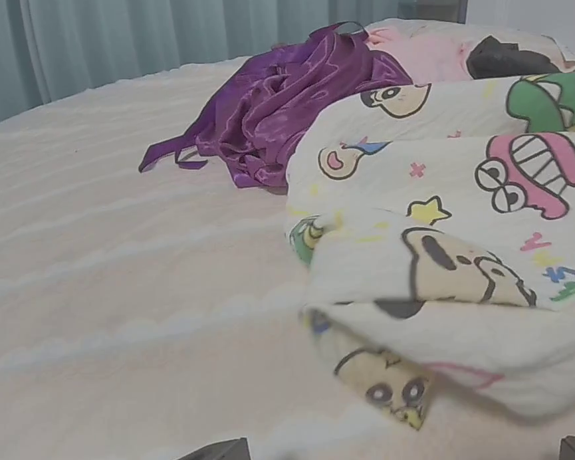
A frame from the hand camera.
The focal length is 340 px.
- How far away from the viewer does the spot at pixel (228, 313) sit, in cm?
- ~18.0 cm.
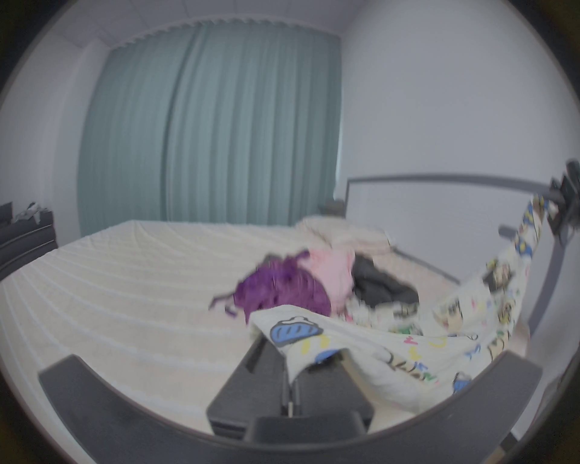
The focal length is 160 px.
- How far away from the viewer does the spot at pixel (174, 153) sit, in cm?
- ~120.5 cm.
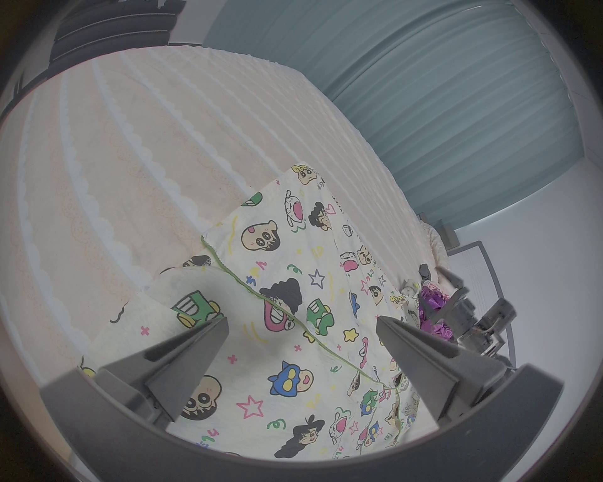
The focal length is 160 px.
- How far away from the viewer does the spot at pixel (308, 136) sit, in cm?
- ~37.9 cm.
